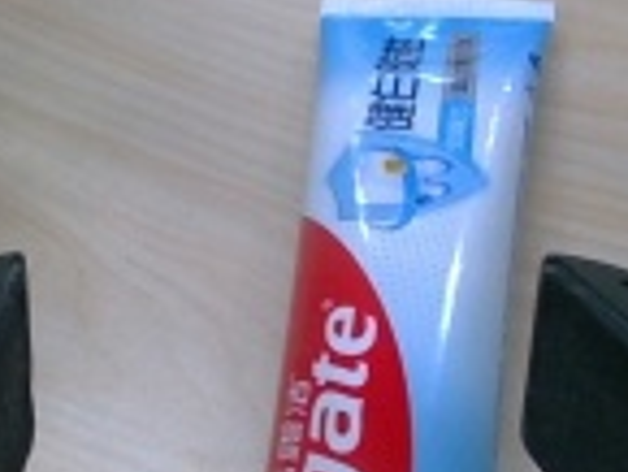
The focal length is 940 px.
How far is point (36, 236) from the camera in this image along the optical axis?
0.226m

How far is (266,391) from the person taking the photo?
19.7 cm

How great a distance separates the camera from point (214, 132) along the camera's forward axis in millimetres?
241

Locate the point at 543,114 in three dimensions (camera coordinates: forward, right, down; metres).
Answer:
(0.236, 0.054, -0.029)

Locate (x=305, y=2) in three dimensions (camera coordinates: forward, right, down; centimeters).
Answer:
(26.7, -0.3, -6.5)

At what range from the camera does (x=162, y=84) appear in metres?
0.252

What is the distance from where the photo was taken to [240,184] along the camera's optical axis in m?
0.230

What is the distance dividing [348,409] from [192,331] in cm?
5.8

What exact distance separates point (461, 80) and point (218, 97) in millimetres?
65

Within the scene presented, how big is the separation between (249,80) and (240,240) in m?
0.052

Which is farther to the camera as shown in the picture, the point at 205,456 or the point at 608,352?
the point at 205,456

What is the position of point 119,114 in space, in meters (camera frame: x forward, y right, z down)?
(0.247, -0.052, -0.032)

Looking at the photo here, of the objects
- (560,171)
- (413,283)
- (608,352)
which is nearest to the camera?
(608,352)

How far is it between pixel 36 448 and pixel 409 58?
0.123m

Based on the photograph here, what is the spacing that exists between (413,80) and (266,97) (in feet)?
0.144

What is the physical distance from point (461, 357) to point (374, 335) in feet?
0.050

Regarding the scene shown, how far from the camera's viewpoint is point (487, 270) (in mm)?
183

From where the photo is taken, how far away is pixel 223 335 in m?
0.206

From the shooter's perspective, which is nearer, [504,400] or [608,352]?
[608,352]

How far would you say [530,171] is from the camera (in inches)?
8.93

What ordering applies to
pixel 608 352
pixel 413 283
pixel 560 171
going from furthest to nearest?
pixel 560 171
pixel 413 283
pixel 608 352

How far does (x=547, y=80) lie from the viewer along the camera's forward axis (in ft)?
0.797
